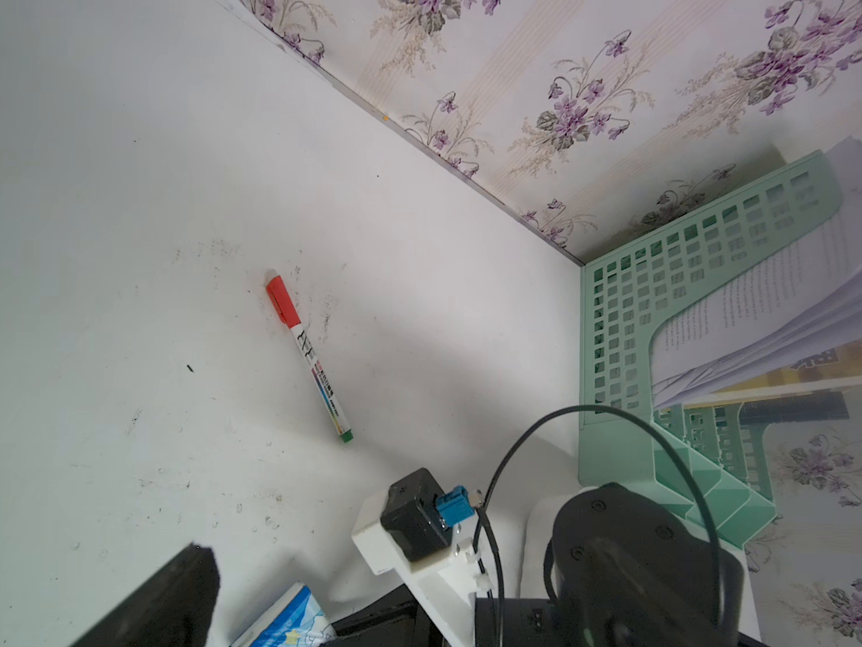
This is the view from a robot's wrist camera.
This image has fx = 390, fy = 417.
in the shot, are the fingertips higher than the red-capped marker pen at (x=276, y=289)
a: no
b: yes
a
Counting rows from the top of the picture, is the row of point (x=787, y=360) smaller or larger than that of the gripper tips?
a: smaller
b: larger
a
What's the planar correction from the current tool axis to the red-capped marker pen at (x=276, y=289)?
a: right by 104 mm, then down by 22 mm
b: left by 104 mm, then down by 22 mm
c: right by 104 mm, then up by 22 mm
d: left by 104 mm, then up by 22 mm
b
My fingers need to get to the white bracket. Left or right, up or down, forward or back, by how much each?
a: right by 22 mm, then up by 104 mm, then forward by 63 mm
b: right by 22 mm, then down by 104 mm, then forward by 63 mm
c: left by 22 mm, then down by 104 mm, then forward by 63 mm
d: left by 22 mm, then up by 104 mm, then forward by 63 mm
b
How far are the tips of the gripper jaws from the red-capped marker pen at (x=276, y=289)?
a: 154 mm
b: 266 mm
b
